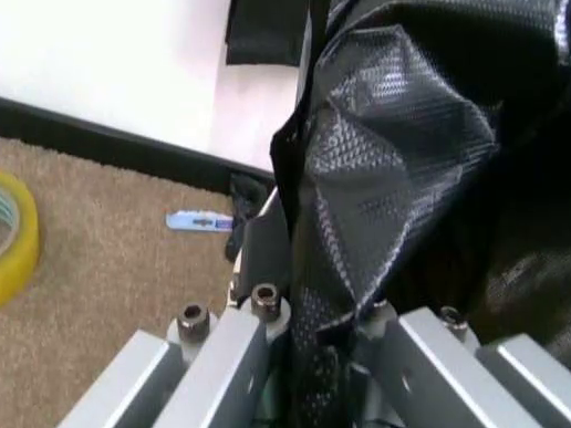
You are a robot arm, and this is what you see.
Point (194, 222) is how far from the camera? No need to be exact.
535 mm.
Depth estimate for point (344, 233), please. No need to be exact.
85 mm.
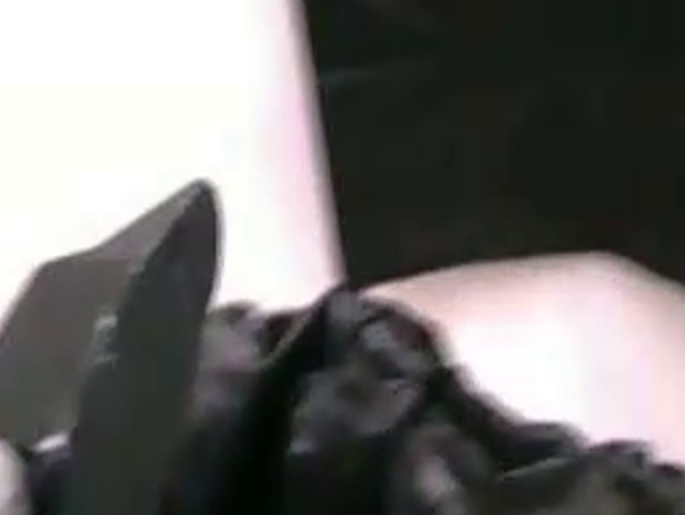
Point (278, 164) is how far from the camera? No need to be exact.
606 mm.
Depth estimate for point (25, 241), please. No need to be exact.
735 mm.
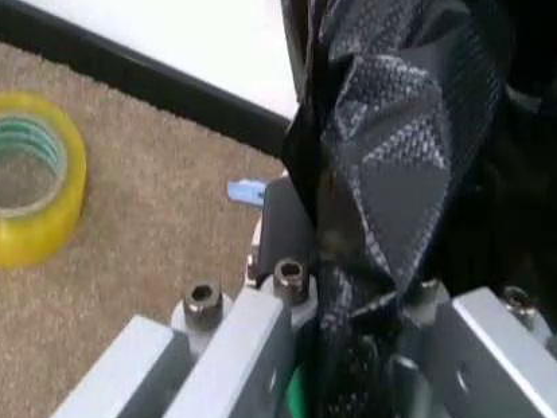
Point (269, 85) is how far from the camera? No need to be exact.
514 mm.
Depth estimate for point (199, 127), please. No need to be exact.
551 mm.
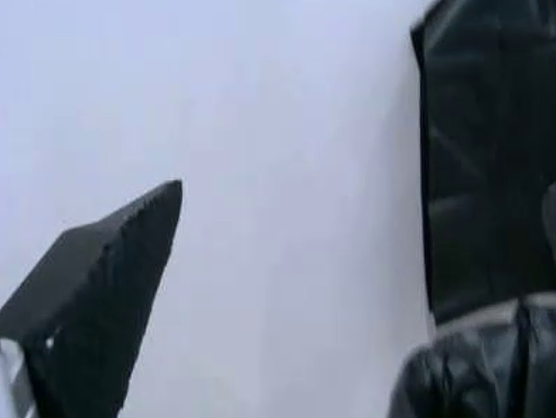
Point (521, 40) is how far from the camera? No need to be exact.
479 mm.
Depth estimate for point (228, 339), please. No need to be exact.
614 mm.
